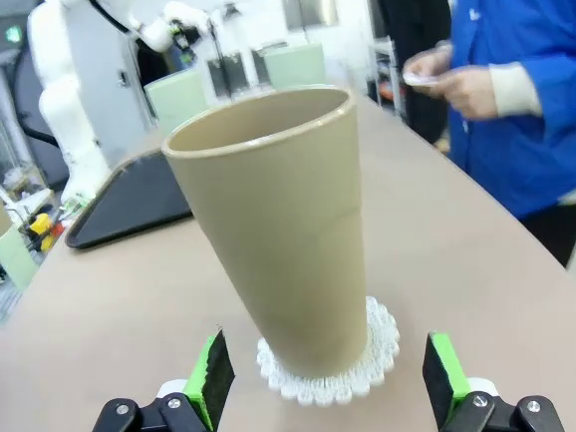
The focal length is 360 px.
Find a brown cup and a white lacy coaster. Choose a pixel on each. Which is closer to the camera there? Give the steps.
Brown cup: at (264, 167), depth ≈ 11.8 cm
White lacy coaster: at (326, 391), depth ≈ 21.2 cm
Comparison: 11.8 < 21.2
Answer: brown cup
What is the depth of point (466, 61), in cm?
52.3
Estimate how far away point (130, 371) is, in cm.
25.0
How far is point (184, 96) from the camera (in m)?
0.465
